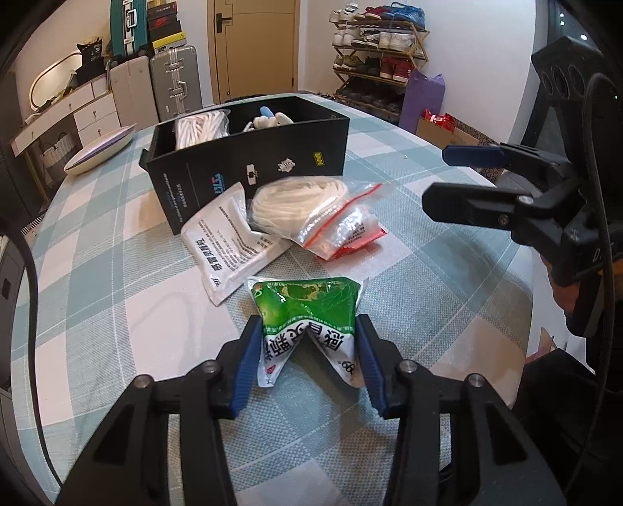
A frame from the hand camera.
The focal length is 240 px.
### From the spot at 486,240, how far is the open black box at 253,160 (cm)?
24.0

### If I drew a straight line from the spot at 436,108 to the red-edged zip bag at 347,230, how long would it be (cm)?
153.3

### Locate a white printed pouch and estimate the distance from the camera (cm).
230,241, 17.3 cm

